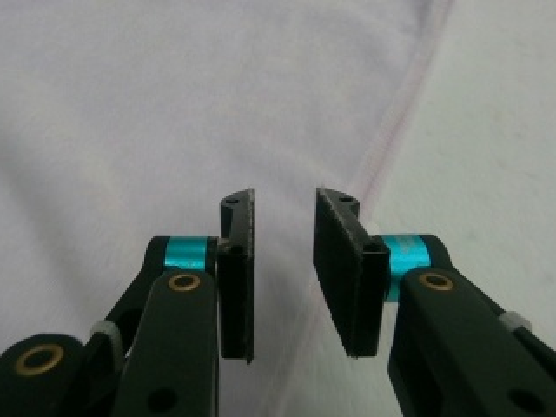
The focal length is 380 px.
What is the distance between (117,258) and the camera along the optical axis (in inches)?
5.27

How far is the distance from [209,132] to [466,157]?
11.3cm

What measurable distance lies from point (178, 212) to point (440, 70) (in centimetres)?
15.5

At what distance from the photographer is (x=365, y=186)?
15.7 cm

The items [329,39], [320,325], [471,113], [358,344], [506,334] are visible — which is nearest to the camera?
[506,334]

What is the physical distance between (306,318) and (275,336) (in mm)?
12

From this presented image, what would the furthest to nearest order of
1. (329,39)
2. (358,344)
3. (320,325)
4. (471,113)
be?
(329,39), (471,113), (320,325), (358,344)

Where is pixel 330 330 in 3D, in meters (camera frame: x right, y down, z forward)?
(0.017, 0.039, 0.122)

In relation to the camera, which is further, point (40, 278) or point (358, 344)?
point (40, 278)

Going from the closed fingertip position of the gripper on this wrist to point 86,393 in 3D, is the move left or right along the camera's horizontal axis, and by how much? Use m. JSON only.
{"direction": "left", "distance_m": 0.028}

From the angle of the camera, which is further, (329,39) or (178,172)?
(329,39)

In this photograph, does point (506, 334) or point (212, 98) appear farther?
point (212, 98)

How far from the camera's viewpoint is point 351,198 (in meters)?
0.097

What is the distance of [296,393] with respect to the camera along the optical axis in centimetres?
11.1

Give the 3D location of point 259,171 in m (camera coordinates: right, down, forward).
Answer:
(-0.008, -0.016, 0.160)

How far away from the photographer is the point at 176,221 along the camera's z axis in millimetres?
144

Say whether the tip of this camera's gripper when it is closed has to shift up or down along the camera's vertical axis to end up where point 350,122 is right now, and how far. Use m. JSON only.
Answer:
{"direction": "up", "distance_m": 0.046}

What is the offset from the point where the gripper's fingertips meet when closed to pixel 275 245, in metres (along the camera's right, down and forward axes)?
(0.000, 0.007, 0.027)

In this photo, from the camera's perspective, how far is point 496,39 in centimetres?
22.1

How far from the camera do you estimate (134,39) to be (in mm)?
215

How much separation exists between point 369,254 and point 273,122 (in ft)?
0.380

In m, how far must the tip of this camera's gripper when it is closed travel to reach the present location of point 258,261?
0.027

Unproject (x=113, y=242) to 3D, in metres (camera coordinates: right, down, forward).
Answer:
(-0.062, 0.013, 0.137)

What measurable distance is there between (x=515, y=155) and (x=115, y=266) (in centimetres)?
17.0

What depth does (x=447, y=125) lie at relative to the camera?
179 millimetres

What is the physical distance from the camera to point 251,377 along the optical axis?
11.3 centimetres

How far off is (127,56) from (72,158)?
0.078 metres
